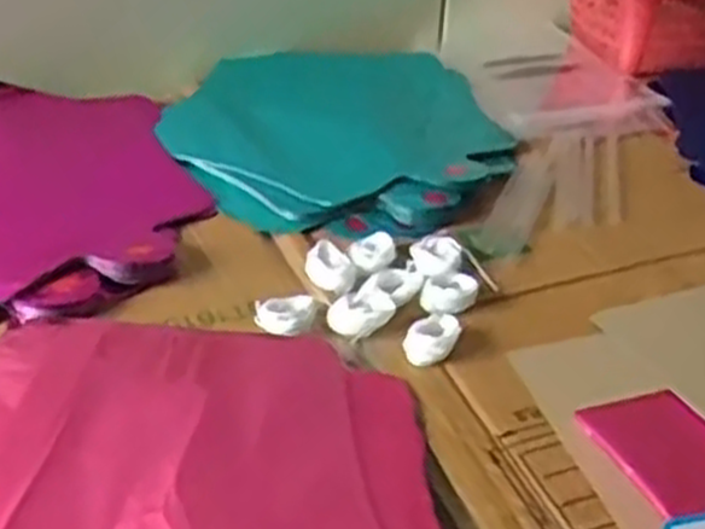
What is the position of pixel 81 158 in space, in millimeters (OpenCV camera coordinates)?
(-172, -67, 610)

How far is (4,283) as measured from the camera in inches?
19.76

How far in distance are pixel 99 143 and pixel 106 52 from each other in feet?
0.53

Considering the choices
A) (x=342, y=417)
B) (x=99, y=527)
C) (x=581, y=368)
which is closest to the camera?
(x=99, y=527)

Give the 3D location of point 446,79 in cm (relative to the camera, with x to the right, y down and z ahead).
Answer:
(7.1, -14.0, 73.8)

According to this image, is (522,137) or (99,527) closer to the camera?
(99,527)

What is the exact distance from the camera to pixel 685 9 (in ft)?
2.54

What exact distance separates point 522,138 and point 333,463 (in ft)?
1.12

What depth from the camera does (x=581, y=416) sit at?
44.3 cm

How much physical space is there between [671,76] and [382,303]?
38.6 centimetres

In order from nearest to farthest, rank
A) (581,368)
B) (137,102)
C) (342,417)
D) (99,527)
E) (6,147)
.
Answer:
(99,527) → (342,417) → (581,368) → (6,147) → (137,102)

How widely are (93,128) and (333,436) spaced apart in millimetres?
333

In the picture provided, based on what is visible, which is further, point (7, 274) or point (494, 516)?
point (7, 274)

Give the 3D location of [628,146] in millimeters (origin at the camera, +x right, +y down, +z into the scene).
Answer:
(189, -81, 672)

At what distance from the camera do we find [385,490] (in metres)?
0.40

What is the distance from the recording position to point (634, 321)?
511 millimetres

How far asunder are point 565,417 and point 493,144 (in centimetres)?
25.9

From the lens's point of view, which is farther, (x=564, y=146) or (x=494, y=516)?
(x=564, y=146)

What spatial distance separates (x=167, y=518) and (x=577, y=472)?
6.85 inches

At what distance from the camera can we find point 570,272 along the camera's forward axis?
0.54 metres

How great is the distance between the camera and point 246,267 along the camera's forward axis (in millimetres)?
540

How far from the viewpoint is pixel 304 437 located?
41.5 cm

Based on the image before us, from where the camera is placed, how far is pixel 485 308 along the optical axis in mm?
506
